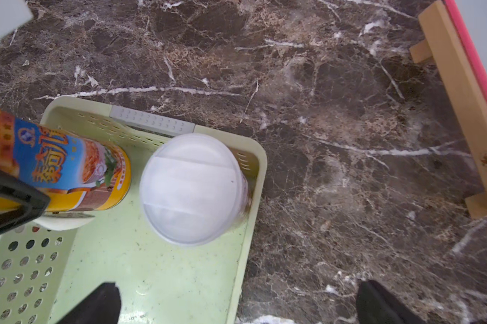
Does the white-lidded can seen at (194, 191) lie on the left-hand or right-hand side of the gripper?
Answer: To line up with the white-lidded can seen at (194, 191), the gripper must shift left.
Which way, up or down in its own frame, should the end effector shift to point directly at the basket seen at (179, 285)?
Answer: In the gripper's own frame, the vertical direction toward the basket seen at (179, 285) is down.
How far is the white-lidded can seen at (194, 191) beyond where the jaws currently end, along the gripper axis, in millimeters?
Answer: For the fingertips to be even with the white-lidded can seen at (194, 191), the arm must advance 65mm.
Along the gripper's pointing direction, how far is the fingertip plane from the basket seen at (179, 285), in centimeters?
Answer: The remaining forward travel before the fingers are even with the basket seen at (179, 285) is 11.3cm.
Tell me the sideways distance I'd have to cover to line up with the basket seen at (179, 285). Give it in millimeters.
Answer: Measured sideways from the fingers, the position of the basket seen at (179, 285) is 59mm to the left.
